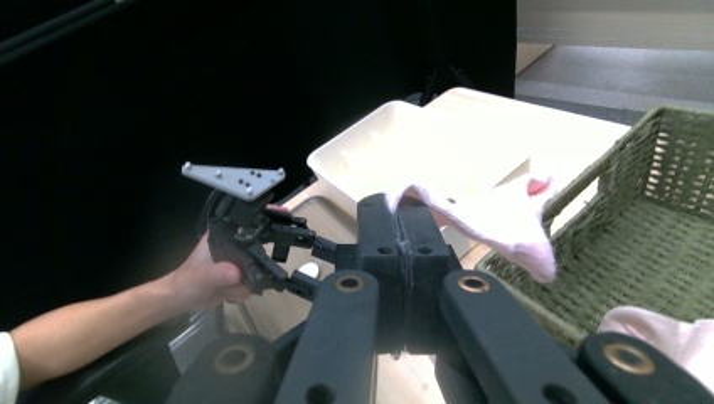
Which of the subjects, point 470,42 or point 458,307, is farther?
point 470,42

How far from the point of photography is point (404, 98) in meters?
1.730

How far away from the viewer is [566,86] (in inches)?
68.38

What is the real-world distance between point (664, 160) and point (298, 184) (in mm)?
1372

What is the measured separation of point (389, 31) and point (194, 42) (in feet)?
2.563

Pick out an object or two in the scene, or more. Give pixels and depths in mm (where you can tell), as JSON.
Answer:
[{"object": "pink cloth", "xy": [495, 221]}, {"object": "basket", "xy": [666, 209], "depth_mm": 390}]

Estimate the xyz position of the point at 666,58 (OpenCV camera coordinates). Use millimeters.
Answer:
(1383, -637, 1621)

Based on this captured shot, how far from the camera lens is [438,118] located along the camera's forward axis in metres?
0.562

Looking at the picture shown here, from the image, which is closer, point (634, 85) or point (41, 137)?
point (41, 137)

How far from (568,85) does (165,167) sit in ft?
5.935

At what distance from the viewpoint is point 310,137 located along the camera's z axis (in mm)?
1552

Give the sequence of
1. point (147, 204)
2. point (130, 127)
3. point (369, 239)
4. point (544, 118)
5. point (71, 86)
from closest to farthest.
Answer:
point (369, 239), point (544, 118), point (71, 86), point (130, 127), point (147, 204)

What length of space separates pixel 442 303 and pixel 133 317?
46.4 centimetres

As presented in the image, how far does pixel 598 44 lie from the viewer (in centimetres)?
145.1

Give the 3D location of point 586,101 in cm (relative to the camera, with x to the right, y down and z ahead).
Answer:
(101.9, -43.7, 160.5)

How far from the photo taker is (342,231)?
0.551 metres

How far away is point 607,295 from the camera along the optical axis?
34.9 centimetres

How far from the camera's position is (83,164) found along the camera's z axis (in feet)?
3.779
